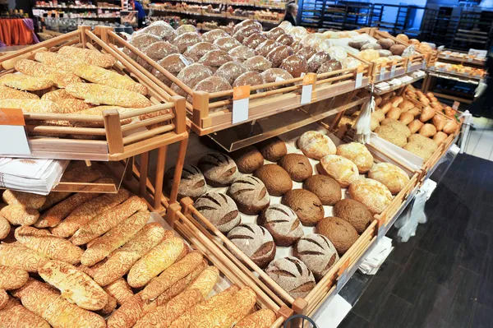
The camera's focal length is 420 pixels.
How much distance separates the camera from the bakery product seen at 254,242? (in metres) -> 1.030m
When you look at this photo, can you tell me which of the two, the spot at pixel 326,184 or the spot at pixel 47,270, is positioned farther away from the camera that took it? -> the spot at pixel 326,184
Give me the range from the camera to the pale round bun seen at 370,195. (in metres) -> 1.301m
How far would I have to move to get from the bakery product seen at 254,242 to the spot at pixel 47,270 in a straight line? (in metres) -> 0.458m
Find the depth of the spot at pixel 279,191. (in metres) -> 1.229m
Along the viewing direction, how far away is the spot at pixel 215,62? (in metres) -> 1.125m
